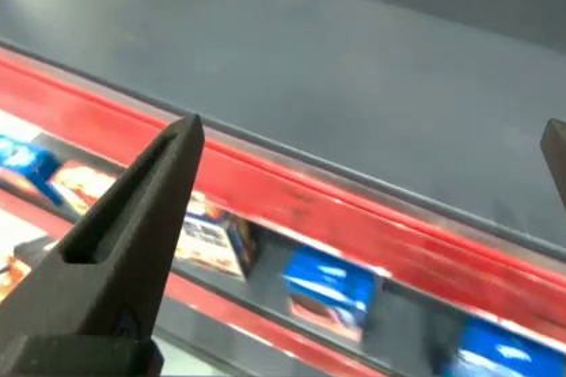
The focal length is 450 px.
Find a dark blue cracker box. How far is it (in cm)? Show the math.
Location: (329, 285)
Edges: (284, 272), (367, 309)
Apparent size = √((367 − 284)² + (309 − 272)²) = 91 px
Actual size ≈ 9.6 cm
Depth = focal length × actual size ÷ apparent size = 450 × 9.6 ÷ 91 = 47.5 cm
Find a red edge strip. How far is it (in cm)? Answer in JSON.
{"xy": [185, 292], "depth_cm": 63.5}
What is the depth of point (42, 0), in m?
0.33
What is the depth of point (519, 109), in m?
0.29
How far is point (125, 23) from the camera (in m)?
0.32
